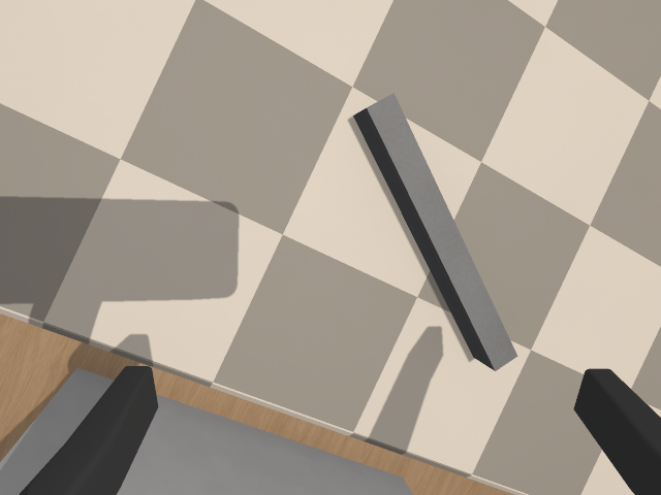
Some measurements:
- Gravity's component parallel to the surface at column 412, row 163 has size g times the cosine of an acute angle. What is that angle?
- 90°.
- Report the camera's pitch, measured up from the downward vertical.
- 15°.
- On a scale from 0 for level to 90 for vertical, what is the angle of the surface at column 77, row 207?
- 0°.
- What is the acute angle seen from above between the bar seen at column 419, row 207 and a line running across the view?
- 61°.
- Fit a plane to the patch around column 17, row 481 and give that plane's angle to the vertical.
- 0°.
